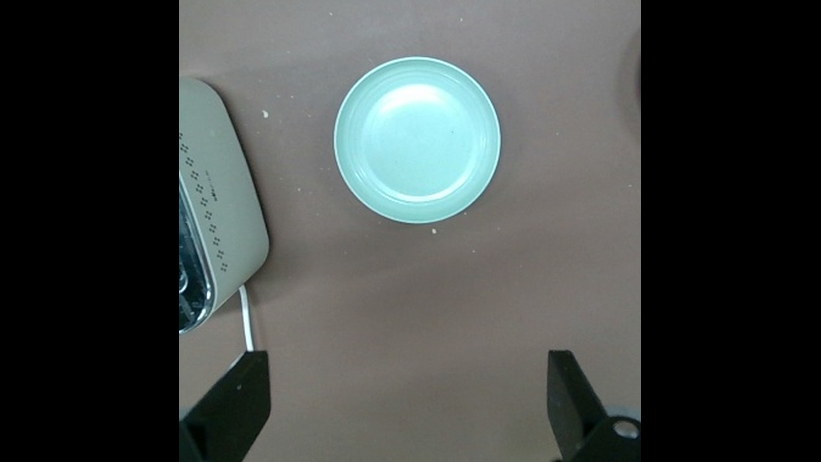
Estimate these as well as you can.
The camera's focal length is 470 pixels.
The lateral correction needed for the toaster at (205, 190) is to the left.
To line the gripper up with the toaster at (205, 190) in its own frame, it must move 3 centimeters up.
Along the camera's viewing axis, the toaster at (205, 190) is 45 centimeters out.
